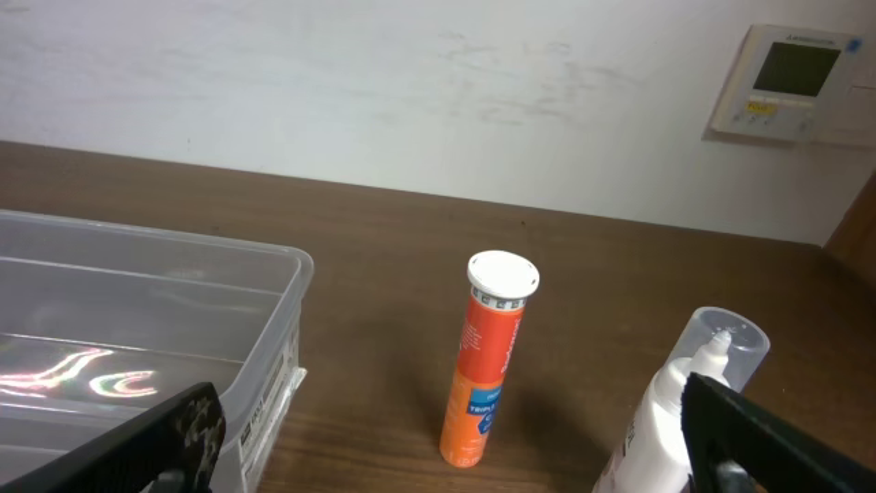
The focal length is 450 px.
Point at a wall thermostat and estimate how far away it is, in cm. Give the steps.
Pixel: (789, 81)
Edges: (729, 75), (846, 91)
Apparent span = √((846 - 729)² + (91 - 75)²) = 118 px
Physical span ≈ 14.9 cm
Distance from the camera = focal length × physical span / apparent span = 450 × 14.9 / 118 = 56.8 cm
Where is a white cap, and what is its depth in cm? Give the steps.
Pixel: (503, 274)
Edges: (468, 275), (538, 275)
Apparent span = 538 - 468 = 70 px
Physical span ≈ 3.4 cm
Distance from the camera = focal length × physical span / apparent span = 450 × 3.4 / 70 = 21.9 cm
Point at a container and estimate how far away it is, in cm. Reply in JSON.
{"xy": [147, 312], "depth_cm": 30.0}
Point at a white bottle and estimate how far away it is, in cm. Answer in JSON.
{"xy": [722, 347], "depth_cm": 18.8}
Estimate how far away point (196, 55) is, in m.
0.555
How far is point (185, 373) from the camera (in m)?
0.302
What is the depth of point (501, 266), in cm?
21.3
